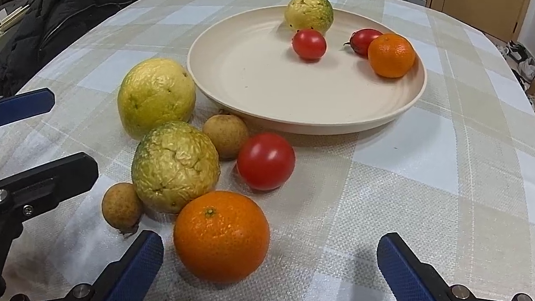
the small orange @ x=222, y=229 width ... 4.0 cm
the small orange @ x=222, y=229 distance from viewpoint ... 9.7 cm
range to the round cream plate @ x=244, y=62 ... 22.6 cm
